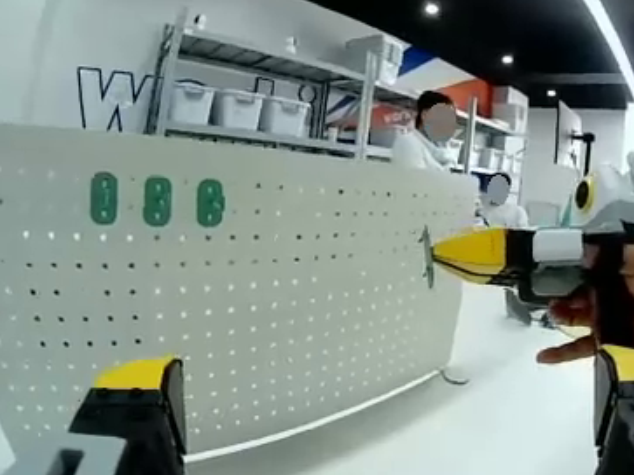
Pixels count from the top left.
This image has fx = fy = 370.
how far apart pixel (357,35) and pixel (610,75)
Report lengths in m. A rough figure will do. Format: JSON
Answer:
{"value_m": 3.64}
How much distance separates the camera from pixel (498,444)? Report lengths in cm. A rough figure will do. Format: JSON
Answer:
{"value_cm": 42}
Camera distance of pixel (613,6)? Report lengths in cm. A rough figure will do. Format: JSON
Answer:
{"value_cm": 210}
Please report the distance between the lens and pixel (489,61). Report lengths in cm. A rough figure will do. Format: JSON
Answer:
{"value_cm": 413}
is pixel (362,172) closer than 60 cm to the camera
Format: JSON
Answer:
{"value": true}
